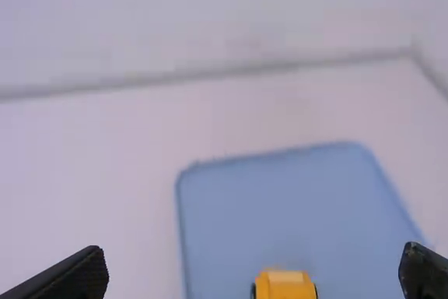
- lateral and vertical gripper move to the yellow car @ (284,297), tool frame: Right: 1.1 in, down: 6.1 in.
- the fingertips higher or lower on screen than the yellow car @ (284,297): Higher.
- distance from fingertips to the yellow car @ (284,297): 7.5 in.
